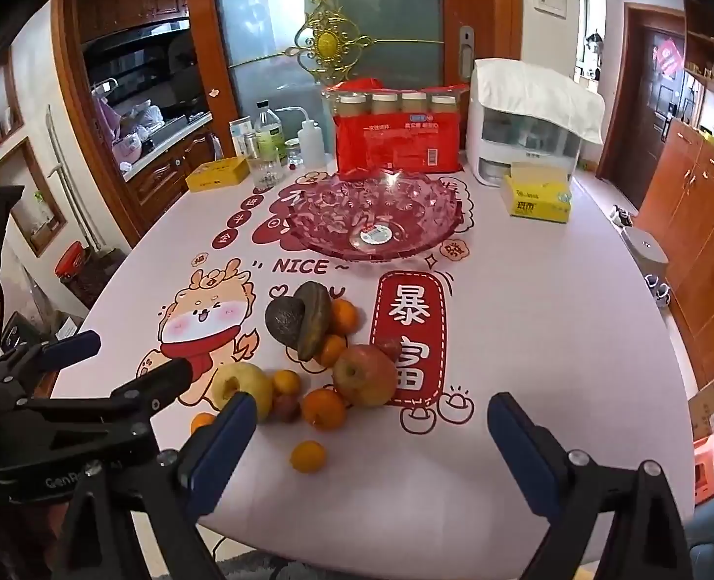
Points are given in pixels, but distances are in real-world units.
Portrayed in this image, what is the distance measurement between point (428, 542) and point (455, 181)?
0.67 m

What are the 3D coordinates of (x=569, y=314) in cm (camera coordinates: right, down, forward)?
(31.5, 3.2, 36.3)

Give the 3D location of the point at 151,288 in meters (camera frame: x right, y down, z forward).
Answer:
(-0.406, -0.009, 0.489)

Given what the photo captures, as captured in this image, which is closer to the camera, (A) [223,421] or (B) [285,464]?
(A) [223,421]

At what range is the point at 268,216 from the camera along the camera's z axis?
1.953 feet

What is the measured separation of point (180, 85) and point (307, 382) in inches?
104.29

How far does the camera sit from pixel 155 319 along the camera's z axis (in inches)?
17.05

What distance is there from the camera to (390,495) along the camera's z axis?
0.24m

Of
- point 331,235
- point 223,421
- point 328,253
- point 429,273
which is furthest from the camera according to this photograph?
point 331,235

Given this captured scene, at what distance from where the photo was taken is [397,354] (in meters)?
0.33

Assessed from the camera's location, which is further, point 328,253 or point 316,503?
point 328,253

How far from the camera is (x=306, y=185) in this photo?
0.67 m

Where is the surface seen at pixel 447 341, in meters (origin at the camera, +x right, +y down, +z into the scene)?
(0.113, 0.064, 0.359)

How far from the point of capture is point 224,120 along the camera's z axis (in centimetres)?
75.6

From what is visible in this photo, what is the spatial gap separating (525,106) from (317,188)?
43.5 centimetres

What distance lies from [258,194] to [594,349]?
0.74m

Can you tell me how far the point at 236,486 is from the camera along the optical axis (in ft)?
0.84

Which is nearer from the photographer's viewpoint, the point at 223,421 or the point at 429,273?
the point at 223,421

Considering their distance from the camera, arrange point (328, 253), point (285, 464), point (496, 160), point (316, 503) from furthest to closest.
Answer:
point (496, 160)
point (328, 253)
point (285, 464)
point (316, 503)

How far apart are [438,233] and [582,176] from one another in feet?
9.48

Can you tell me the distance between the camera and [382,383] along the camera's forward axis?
0.28 meters

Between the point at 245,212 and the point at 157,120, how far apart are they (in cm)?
149.0

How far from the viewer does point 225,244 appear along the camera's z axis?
21.58 inches
